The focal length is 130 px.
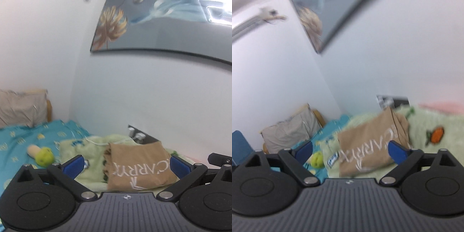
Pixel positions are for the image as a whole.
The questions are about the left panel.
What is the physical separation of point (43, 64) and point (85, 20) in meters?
0.718

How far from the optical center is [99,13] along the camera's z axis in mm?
1132

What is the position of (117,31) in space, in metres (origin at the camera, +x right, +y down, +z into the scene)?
(-0.002, -0.695, 0.924)

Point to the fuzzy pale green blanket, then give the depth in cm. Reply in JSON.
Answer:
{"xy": [92, 152], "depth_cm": 57.0}

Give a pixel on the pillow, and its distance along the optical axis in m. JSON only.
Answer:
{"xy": [15, 110], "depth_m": 0.966}

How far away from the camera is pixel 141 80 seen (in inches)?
32.36

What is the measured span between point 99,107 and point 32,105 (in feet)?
2.185

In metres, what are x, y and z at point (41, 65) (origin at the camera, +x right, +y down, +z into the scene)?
(-0.802, -0.544, 1.191)

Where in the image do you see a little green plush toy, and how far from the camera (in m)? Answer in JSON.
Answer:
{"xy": [43, 158], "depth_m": 0.672}

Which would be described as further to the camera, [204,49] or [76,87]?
[76,87]

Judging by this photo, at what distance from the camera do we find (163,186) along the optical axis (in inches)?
16.55

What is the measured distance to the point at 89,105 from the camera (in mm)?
1238

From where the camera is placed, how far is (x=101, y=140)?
0.609 meters

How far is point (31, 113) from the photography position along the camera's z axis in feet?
3.541

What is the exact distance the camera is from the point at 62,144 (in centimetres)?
60.9

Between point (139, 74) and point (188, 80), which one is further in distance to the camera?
point (139, 74)

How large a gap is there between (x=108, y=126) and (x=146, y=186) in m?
0.697

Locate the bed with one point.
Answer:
(10, 146)

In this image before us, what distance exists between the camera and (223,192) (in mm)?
43

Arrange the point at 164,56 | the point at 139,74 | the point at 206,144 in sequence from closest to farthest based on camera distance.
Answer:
the point at 206,144 < the point at 164,56 < the point at 139,74

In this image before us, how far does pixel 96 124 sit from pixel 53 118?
25.48 inches
